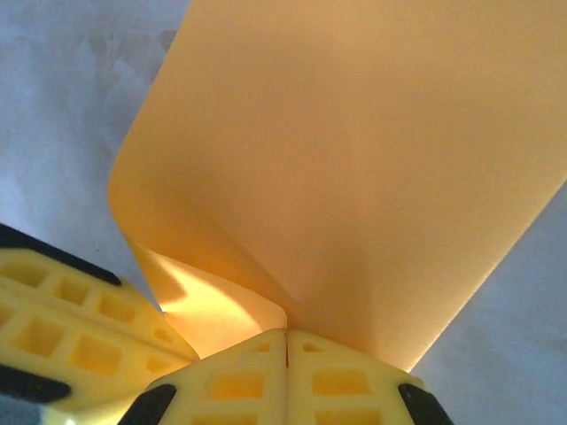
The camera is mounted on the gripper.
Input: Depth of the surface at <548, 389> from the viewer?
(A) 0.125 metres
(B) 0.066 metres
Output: B
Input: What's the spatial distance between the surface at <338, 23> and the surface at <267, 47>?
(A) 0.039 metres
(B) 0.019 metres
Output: B
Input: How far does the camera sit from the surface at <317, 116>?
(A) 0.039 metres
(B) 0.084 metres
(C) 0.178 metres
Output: B
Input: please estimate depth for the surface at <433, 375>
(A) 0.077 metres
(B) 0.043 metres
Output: A
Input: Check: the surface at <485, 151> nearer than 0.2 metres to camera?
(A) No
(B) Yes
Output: B
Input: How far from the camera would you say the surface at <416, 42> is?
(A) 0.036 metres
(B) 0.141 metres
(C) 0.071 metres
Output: C
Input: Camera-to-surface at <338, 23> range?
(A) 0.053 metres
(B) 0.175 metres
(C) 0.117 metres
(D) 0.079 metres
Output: D
